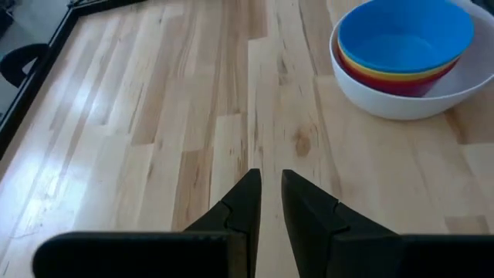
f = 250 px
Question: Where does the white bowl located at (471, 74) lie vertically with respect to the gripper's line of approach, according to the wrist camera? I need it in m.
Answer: up: 0.034 meters

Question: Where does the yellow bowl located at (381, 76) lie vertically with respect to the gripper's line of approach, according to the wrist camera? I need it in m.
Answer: up: 0.033 meters

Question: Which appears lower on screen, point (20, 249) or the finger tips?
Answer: point (20, 249)

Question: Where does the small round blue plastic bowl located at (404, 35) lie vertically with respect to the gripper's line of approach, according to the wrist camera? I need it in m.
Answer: up: 0.074 meters

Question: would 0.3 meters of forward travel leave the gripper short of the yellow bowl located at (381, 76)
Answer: no

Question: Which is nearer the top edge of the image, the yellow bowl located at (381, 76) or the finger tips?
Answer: the yellow bowl located at (381, 76)

